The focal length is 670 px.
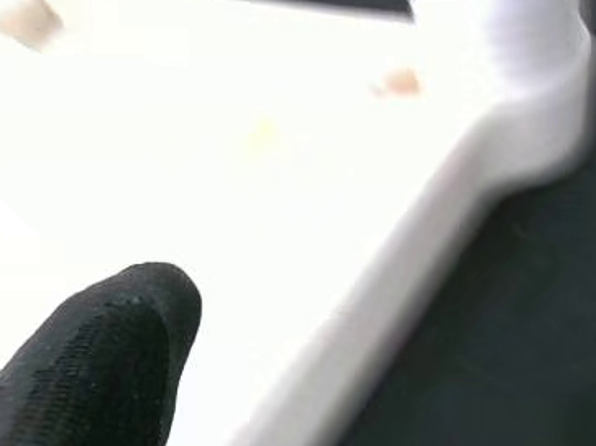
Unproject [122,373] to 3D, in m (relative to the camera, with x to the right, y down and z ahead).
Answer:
(-0.019, 0.016, 0.076)

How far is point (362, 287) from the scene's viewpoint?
0.587 ft

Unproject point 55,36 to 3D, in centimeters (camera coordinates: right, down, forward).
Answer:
(-12.8, -9.9, 36.6)

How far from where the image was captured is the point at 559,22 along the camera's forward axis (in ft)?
0.658

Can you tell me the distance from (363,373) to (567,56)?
0.118 metres

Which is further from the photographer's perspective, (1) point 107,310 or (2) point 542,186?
(2) point 542,186

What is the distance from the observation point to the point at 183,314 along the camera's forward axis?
9.3 centimetres

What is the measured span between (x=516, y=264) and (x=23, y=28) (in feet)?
0.933

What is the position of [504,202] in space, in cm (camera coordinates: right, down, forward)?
(7.1, -0.7, 22.4)

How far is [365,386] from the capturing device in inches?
7.56

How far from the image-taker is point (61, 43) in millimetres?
363

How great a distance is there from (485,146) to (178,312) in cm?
15.0

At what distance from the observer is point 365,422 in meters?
0.187

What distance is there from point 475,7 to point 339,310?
0.335ft

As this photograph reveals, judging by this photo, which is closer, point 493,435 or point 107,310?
point 107,310

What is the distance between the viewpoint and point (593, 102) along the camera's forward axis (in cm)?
24.2

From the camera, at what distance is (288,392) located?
0.167 m

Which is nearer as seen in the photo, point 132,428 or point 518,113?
point 132,428

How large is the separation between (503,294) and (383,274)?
43mm

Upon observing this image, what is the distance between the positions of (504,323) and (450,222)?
0.118ft

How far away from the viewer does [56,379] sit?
0.071 meters
